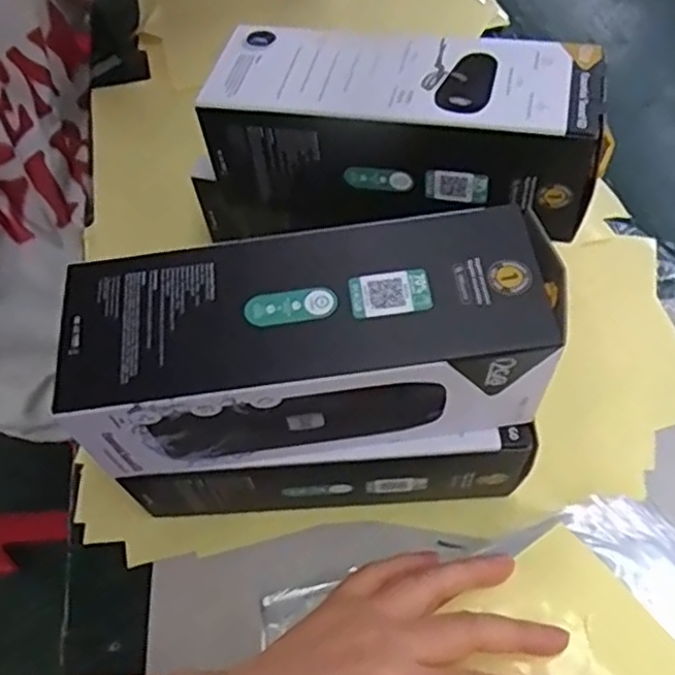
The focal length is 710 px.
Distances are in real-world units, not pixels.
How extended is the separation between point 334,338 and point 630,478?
0.710 feet

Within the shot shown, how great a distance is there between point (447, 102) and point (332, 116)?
57 millimetres

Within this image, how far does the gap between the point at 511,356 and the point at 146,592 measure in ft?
0.785

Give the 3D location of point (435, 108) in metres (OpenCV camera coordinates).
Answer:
(0.048, -0.113, 0.351)

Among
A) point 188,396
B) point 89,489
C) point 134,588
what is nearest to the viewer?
point 188,396

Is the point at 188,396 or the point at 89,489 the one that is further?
the point at 89,489

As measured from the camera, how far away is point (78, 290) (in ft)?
0.996

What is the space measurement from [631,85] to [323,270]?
439 millimetres

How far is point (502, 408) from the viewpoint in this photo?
1.053 ft

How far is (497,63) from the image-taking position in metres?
0.363

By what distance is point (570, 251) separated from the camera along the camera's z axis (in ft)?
1.527

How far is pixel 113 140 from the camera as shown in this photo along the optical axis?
2.226ft

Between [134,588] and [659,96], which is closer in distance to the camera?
[134,588]

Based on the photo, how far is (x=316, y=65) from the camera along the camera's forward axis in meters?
0.378

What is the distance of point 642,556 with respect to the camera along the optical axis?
329 mm

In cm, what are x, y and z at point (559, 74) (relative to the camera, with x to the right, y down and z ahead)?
(11.1, -13.1, 35.4)

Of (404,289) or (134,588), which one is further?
(134,588)

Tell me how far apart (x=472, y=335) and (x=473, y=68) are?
0.164 metres

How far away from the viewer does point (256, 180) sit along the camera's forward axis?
1.340ft

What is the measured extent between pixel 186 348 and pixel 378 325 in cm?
7.9

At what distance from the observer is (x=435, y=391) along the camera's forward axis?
0.973ft

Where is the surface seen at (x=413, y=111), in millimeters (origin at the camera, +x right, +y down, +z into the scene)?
(38, -112, 350)

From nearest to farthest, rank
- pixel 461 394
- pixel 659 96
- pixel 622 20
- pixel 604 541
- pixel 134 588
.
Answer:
pixel 461 394, pixel 604 541, pixel 134 588, pixel 659 96, pixel 622 20
